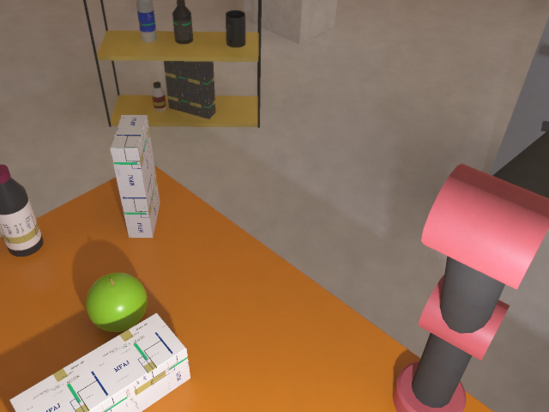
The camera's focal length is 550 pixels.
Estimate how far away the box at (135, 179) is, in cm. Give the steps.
Real span ≈ 19.8 cm
Opposite edges: (126, 115), (144, 237)
Span in pixels = √((144 − 126)² + (237 − 115)²) = 123 px
Distance = focal length × real span / span in pixels = 550 × 19.8 / 123 = 88.5 cm
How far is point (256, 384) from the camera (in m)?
0.72
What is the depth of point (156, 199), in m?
0.94
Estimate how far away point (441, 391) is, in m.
0.64
